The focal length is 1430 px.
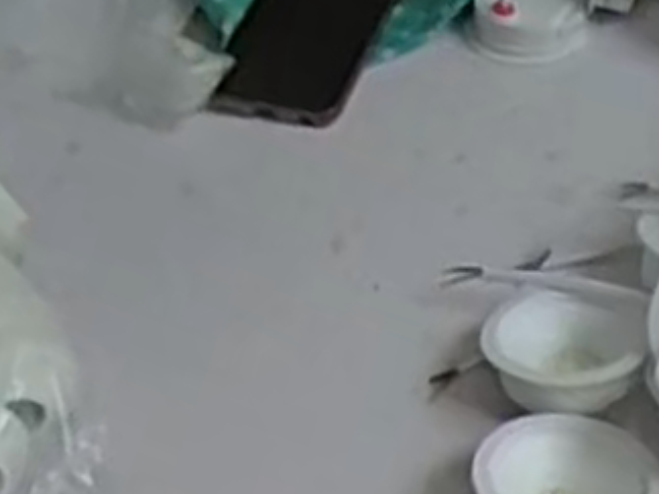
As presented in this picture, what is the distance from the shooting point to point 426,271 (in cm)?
67.2

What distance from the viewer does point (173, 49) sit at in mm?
737

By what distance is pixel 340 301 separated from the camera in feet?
2.18

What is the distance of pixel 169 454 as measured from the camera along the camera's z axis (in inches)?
24.02

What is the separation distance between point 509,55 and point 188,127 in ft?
0.56

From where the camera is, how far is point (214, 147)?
2.495ft

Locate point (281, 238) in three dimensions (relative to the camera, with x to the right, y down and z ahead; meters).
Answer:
(-0.022, -0.004, 0.702)

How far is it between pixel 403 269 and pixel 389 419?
92mm

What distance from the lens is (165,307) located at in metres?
0.67

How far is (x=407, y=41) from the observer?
2.573 ft

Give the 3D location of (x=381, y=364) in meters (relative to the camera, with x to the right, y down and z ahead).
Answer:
(0.023, 0.051, 0.630)

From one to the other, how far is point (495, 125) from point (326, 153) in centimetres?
8.8

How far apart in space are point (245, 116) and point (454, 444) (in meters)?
0.24

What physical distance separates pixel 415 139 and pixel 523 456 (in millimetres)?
233

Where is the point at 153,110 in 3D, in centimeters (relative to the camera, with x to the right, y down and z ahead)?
(-8.8, -7.0, 76.2)

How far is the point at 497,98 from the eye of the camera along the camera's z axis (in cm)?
74.4

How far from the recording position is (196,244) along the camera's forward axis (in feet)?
2.31
